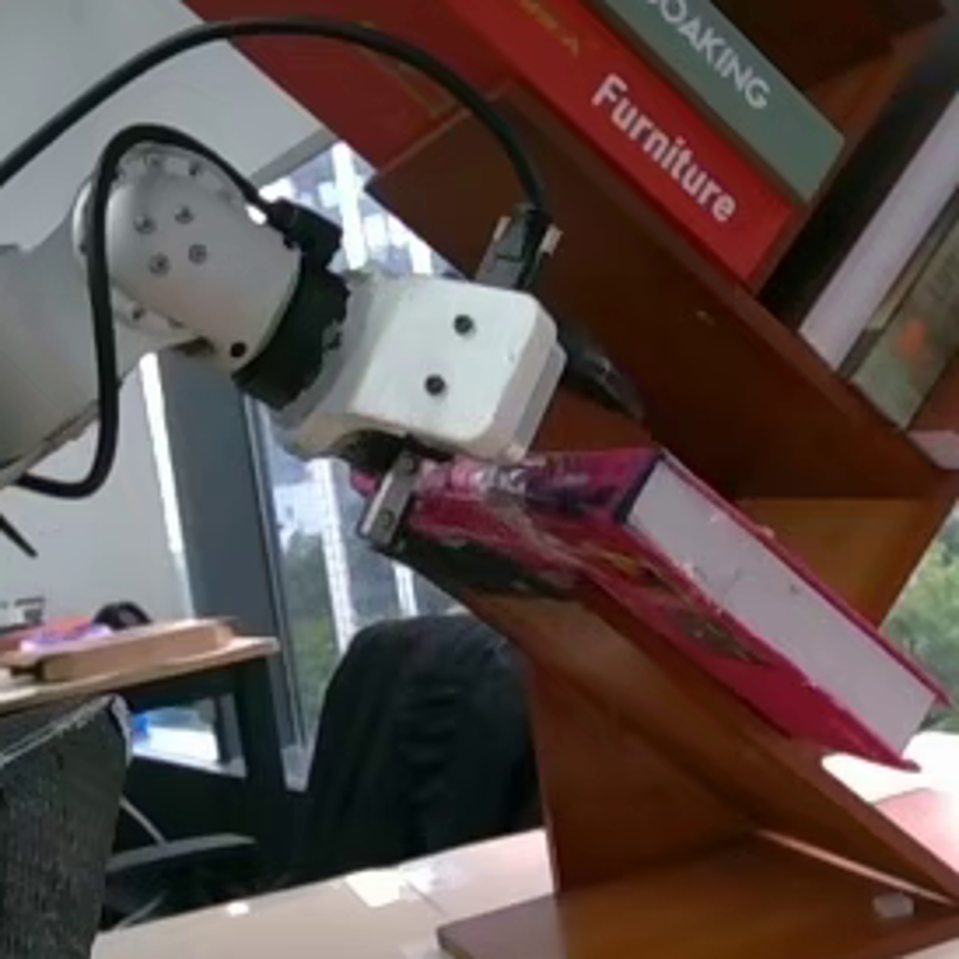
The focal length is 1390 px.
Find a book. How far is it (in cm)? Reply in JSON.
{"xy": [659, 568], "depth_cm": 39.3}
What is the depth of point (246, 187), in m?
0.417
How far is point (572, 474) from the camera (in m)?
0.389
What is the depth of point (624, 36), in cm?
45.4
